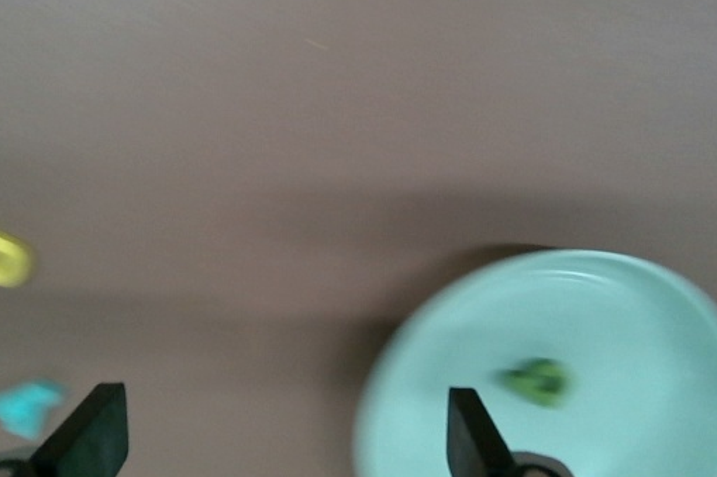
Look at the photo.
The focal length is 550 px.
Prompt: Approach-axis distance from fingertips to the pale mint-green plate seen at (654, 410), please.
Response: About 126 millimeters.

Prompt: how to center the jaws on the pale mint-green plate seen at (654, 410)? left or right, up or down, how much
Response: Right 193 millimeters / down 72 millimeters.

